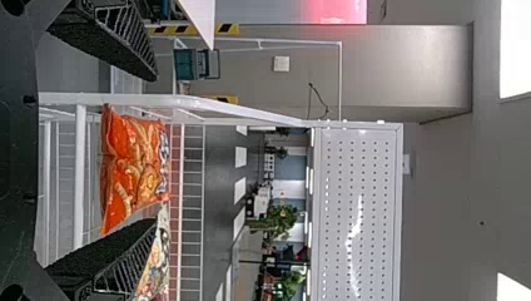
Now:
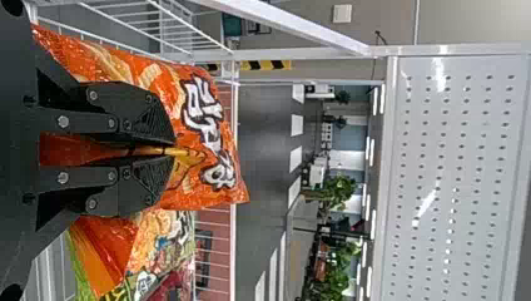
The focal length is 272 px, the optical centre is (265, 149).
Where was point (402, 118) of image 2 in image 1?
[325, 170]
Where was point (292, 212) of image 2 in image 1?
[237, 244]
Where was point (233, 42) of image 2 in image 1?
[184, 84]
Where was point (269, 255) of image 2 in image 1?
[215, 292]
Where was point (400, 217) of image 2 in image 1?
[327, 238]
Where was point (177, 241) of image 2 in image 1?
[161, 270]
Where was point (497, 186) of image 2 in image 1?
[385, 213]
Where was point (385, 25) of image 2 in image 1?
[316, 76]
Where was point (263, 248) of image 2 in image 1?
[208, 286]
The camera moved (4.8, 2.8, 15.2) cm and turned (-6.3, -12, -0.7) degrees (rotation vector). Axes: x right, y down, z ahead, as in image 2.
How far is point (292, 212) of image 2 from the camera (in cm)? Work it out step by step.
In image 1: (237, 244)
Lens distortion: small
Corrected for the turn = (237, 244) rotated by (6.3, 12, 0.7) degrees = (293, 211)
Shift in x = 293 - 292 = 1 px, too small to triangulate
Estimated depth ≈ 721.8 cm
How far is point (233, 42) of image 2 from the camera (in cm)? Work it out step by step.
In image 1: (184, 84)
Lens distortion: small
Corrected for the turn = (184, 84) rotated by (6.3, 12, 0.7) degrees = (243, 54)
Shift in y = 54 - 42 = 12 px
Pixels from centre = 54 - 149 = -95 px
Depth = (focal length · move down - pixels from centre · move ahead) / shift = (272 · 2.8 - (-95) · 15.2) / 12 = (761.6 - (-1444)) / 12 = 2205.6 / 12 = 183.8 cm
